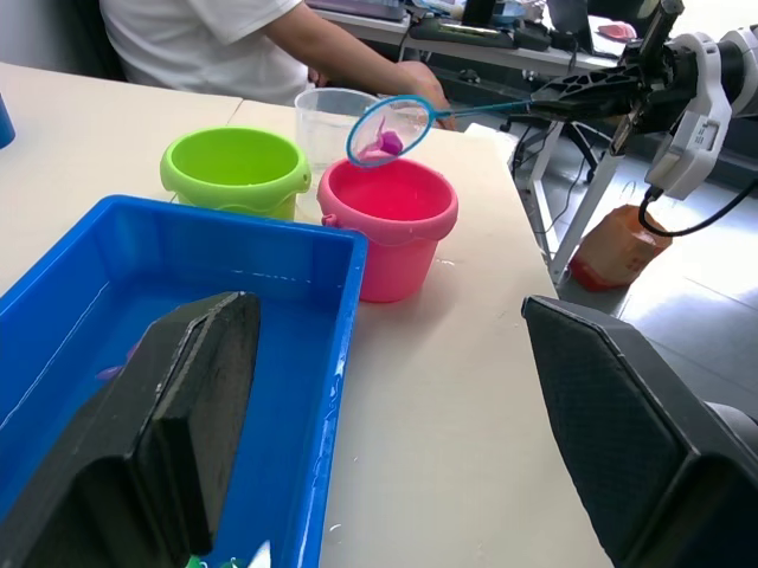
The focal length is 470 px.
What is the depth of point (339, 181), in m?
0.399
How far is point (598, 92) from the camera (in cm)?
34.1
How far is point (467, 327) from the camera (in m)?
0.401
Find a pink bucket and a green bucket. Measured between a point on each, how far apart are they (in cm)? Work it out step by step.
Pink bucket: at (400, 204), depth ≈ 43.4 cm
Green bucket: at (227, 168), depth ≈ 42.9 cm
Gap in the image plane ≈ 16.4 cm
Depth gap = 43.4 - 42.9 = 0.5 cm
Total distance = √(gap in the image plane² + depth gap²) = √(16.4² + 0.5²) = 16.4 cm
